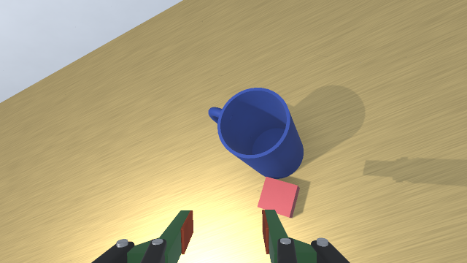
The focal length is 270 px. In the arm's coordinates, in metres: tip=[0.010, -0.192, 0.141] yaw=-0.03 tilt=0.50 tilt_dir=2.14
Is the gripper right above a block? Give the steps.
Block: at (279, 196)
Where the gripper would land: (281, 224)
Gap right in the image ≈ 0.002 m
Gap up in the image ≈ 0.029 m
Image right, in the arm's axes = (cos(yaw), sin(yaw)) = (cos(-0.03), sin(-0.03)) = (1.000, -0.030)
Image up, in the arm's axes = (-sin(yaw), cos(yaw)) = (0.030, 1.000)
Move = gap right × image right + gap up × image up = 0.002 × (1.000, -0.030) + 0.029 × (0.030, 1.000) = (0.003, 0.029) m
Target = tip + move = (0.010, -0.192) + (0.003, 0.029) = (0.013, -0.163) m
Length of the move = √(0.003² + 0.029²) = 0.029 m
Lined up (within 0.02 m)? 0.029 ≥ 0.02, so no
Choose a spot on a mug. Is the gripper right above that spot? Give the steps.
Mug: at (259, 131)
Where the gripper would land: (281, 224)
Gap right in the image ≈ -0.019 m
Gap up in the image ≈ 0.112 m
Image right, in the arm's axes = (cos(yaw), sin(yaw)) = (cos(-0.03), sin(-0.03)) = (1.000, -0.030)
Image up, in the arm's axes = (-sin(yaw), cos(yaw)) = (0.030, 1.000)
Move = gap right × image right + gap up × image up = -0.019 × (1.000, -0.030) + 0.112 × (0.030, 1.000) = (-0.016, 0.113) m
Target = tip + move = (0.010, -0.192) + (-0.016, 0.113) = (-0.006, -0.079) m
Length of the move = √((-0.016)² + 0.113²) = 0.114 m
Lined up (within 0.02 m)? 0.114 ≥ 0.02, so no
